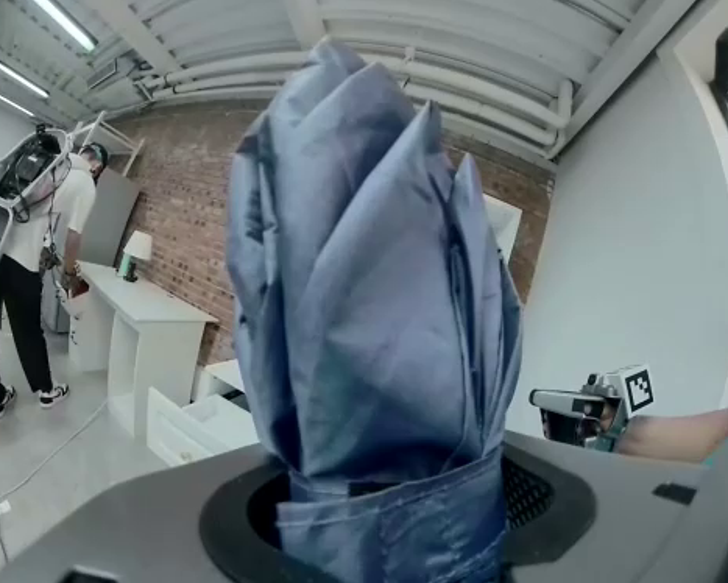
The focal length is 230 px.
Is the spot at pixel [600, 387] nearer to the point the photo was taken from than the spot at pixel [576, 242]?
yes
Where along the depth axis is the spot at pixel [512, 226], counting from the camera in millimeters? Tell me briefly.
1070 mm or so.
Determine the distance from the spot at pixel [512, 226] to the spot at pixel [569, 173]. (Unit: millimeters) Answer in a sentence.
They're about 745 mm apart.
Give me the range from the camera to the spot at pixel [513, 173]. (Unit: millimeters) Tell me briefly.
Close to 1384 mm.
